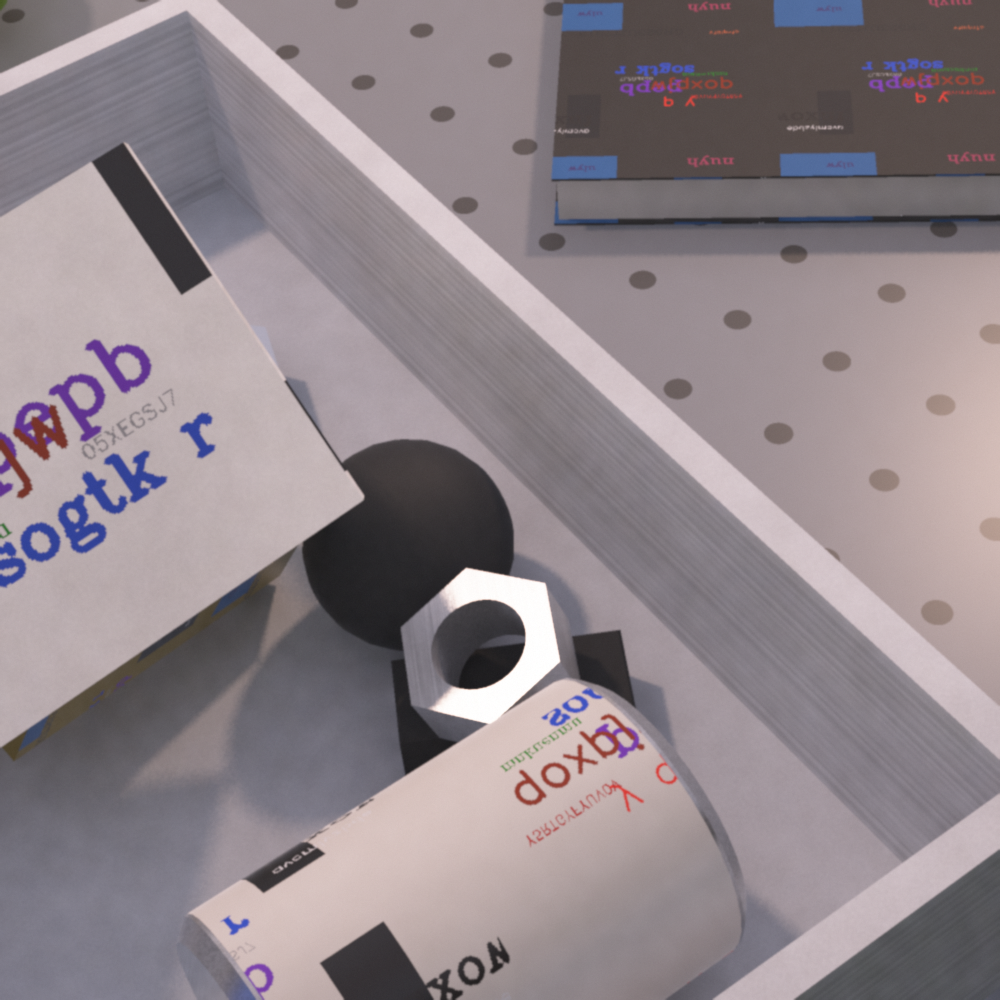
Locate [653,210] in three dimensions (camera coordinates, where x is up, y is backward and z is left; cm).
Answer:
(9.5, -67.3, -5.0)

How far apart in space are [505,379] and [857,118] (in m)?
0.177

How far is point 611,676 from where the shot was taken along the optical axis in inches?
20.85

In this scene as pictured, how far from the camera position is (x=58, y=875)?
0.526 metres

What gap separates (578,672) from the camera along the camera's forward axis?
51.7 centimetres

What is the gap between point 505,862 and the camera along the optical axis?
435mm

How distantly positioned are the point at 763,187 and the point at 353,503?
0.793ft

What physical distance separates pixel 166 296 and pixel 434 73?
0.951ft

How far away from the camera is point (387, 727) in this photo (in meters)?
0.549

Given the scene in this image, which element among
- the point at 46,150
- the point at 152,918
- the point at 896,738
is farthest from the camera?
the point at 46,150

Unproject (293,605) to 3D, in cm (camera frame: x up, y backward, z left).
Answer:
(-3.0, -57.8, 5.8)

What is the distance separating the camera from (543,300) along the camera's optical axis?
54.8 cm

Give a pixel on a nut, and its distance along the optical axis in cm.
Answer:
(470, 625), 52.3 cm

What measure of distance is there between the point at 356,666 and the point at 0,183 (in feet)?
0.660

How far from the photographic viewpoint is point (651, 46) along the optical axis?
70.5cm

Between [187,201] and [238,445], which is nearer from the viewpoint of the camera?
[238,445]

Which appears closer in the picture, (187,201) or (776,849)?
(776,849)

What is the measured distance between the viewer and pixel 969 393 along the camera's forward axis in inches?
24.29
